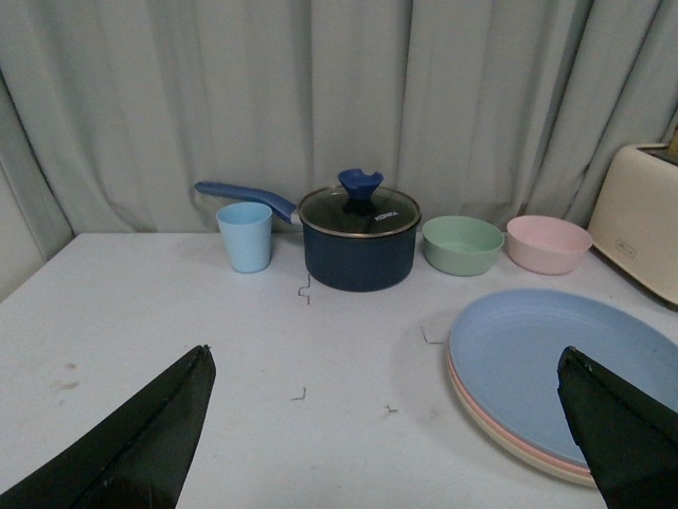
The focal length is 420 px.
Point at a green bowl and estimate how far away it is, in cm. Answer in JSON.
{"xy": [462, 235], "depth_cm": 67.0}
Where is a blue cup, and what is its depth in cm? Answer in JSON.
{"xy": [234, 227], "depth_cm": 55.3}
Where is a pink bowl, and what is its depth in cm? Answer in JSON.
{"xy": [535, 253], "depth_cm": 60.1}
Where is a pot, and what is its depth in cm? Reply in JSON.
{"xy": [344, 244], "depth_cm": 52.6}
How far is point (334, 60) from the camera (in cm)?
54.0
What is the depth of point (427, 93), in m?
0.567
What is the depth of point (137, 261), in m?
0.634
